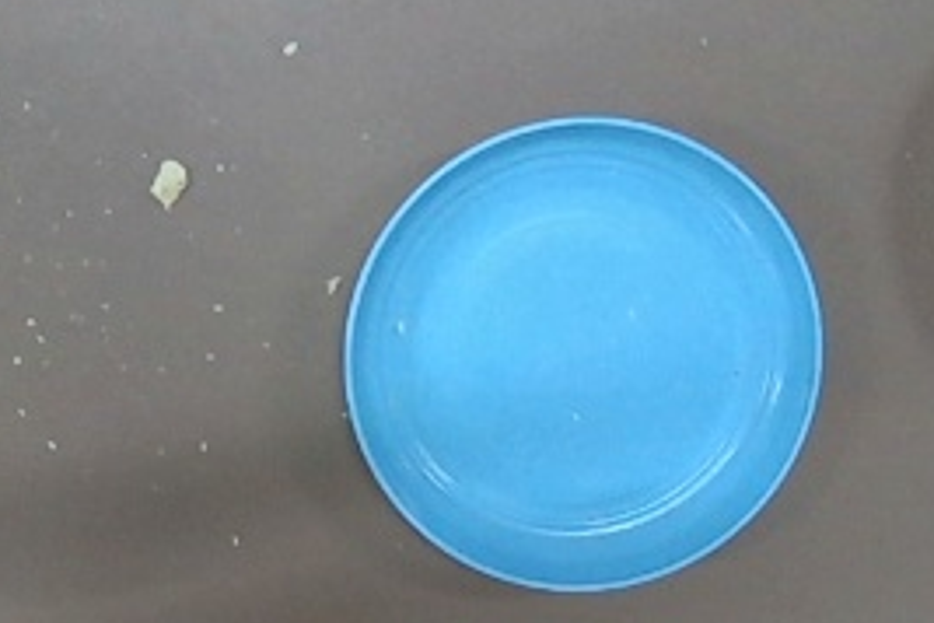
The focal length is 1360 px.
Prompt: Before the grasp: does the blue plate at (582, 323) fit within a 430 mm grip aperture?
Response: Yes.

